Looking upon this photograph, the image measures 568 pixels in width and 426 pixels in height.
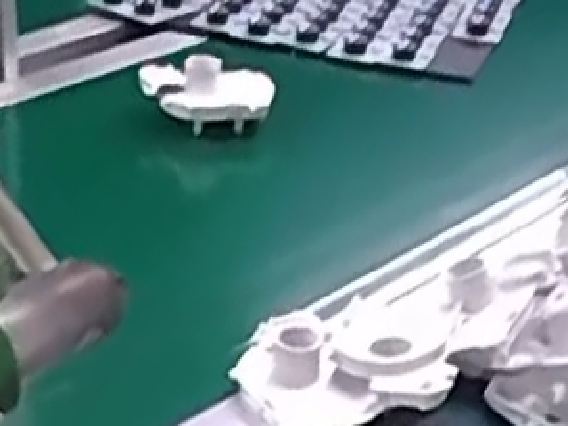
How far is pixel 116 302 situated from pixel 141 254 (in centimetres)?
71.1

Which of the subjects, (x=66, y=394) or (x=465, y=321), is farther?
(x=66, y=394)

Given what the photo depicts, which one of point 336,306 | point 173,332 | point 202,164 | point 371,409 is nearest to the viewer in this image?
point 371,409

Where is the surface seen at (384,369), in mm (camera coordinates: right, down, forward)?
(52, 82, 670)

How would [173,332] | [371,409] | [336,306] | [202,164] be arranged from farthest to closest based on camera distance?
[173,332] > [202,164] > [336,306] > [371,409]

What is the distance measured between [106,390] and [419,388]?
549 millimetres

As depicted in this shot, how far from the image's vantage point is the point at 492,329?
0.707 meters

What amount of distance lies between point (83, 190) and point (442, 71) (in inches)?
12.72

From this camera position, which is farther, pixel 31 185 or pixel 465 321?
pixel 31 185

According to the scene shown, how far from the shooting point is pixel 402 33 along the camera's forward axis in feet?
3.814

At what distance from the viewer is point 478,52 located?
1160 millimetres

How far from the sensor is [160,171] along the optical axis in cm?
101.3

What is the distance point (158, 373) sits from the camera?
3.743 feet

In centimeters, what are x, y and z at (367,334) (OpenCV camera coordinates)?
(4.7, 6.9, 72.8)

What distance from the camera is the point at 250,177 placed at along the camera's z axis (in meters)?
1.013

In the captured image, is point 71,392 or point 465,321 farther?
point 71,392

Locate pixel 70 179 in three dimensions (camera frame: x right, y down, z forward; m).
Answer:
(-0.180, -0.029, 1.065)

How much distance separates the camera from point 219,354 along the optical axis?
1.122 metres

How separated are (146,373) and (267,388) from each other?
1.525 feet

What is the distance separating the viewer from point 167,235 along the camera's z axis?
1.056 metres

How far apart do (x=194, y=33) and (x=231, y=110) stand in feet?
0.654

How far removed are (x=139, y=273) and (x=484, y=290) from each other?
436 mm

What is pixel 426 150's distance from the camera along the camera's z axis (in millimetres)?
1208
